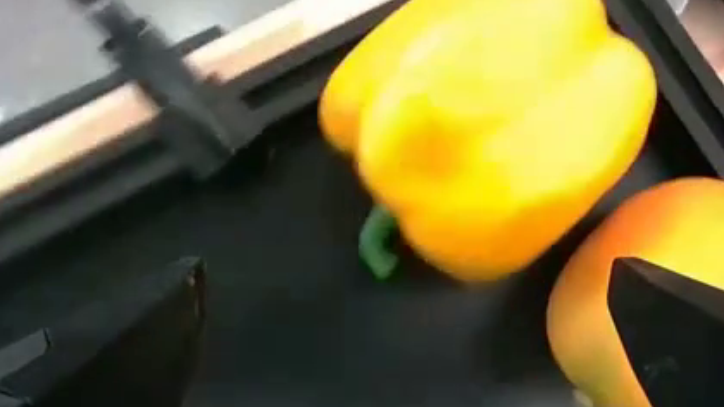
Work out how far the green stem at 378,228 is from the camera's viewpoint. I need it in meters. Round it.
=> Approx. 0.19 meters.
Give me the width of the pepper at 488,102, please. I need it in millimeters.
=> Approx. 84 millimeters.
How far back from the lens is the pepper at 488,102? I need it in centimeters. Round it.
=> Approx. 15 centimeters.
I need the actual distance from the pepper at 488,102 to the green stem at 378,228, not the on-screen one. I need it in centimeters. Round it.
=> Approx. 6 centimeters.
